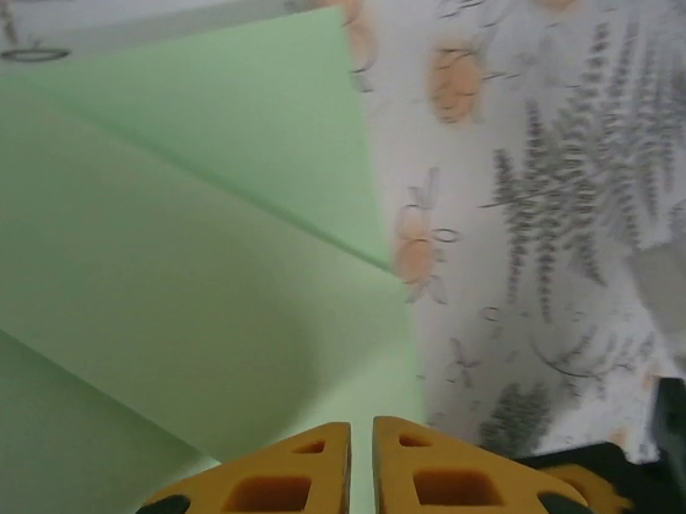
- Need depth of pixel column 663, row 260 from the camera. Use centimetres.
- 10.1cm.
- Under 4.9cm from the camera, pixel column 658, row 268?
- No.
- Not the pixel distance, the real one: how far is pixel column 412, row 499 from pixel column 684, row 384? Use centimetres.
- 12.6cm.
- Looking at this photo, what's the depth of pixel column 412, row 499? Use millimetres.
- 62mm.
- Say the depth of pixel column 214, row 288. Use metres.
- 0.090m.
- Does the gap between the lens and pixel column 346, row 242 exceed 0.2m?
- No.
